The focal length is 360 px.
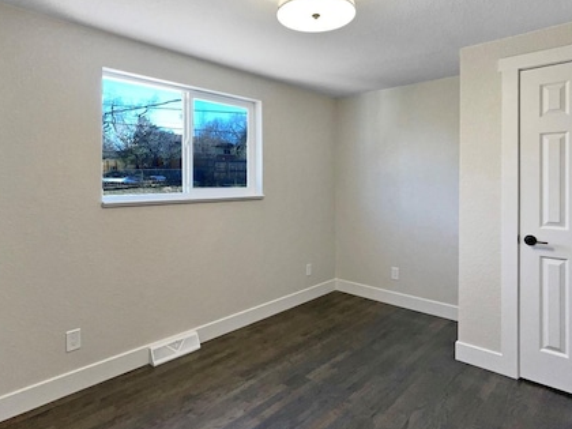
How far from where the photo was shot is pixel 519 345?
8.29ft

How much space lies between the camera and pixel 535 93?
2319mm

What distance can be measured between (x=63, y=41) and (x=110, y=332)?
1936mm

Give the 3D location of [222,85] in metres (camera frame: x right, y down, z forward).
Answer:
(-0.55, -1.14, 3.08)

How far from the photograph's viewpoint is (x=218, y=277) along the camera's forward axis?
320 centimetres

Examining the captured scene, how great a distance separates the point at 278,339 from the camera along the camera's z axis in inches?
125

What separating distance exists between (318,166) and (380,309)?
1.69 metres

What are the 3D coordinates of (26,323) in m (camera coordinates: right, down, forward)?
(-1.52, 0.63, 2.18)

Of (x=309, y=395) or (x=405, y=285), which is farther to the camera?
(x=405, y=285)

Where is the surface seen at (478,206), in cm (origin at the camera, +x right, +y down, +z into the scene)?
(142, -7, 265)

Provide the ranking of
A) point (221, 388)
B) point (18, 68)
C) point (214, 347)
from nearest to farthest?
point (18, 68), point (221, 388), point (214, 347)

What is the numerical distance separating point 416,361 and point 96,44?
10.5 feet

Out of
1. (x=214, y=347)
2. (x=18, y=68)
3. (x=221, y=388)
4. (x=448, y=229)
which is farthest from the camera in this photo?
(x=448, y=229)

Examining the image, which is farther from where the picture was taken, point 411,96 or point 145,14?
point 411,96

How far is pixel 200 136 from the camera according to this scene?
122 inches

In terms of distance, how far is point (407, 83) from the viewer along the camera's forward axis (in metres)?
3.64

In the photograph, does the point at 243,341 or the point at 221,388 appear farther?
the point at 243,341

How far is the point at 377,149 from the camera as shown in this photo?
13.1 ft

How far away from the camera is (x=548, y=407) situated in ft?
7.34

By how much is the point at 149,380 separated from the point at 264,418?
90cm

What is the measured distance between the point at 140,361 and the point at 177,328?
1.11ft

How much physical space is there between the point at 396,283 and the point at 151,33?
3300 millimetres

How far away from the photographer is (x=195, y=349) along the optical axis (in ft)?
9.72
